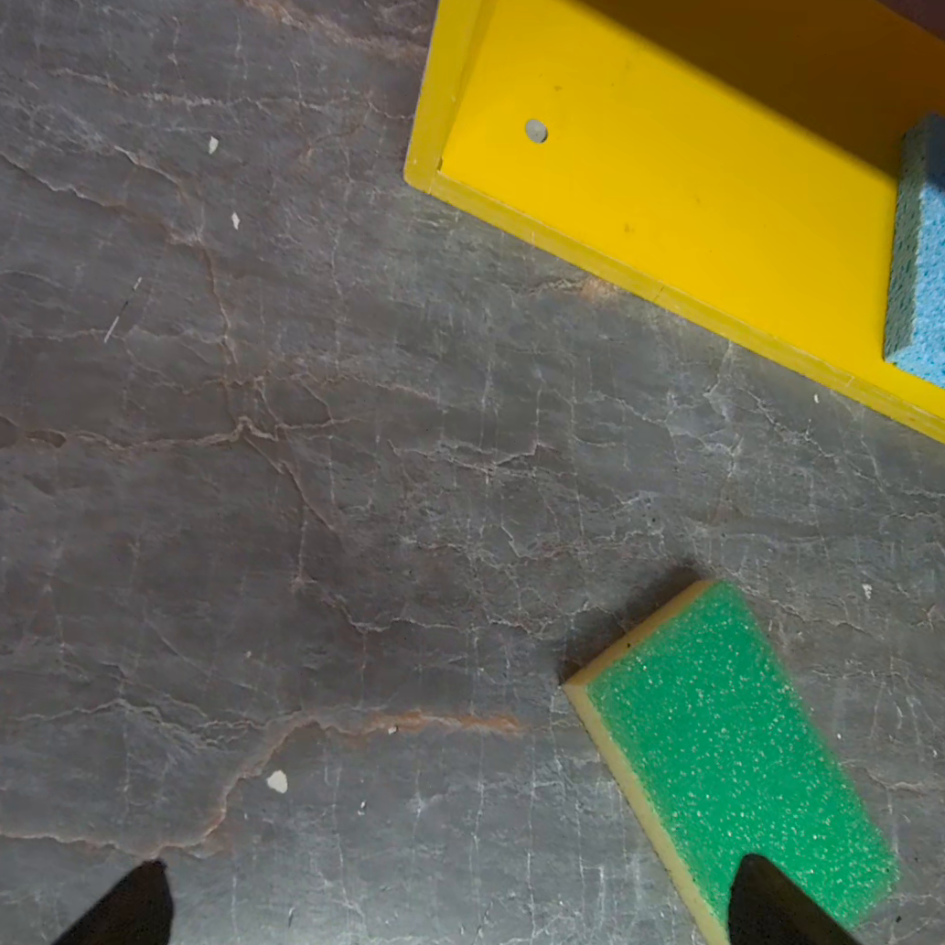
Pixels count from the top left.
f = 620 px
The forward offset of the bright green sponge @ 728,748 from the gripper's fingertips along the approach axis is 94 millimeters.
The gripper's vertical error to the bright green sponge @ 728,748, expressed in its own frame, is 65 millimeters down.
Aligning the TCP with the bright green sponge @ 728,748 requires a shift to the right.
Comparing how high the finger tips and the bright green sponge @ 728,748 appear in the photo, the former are lower.
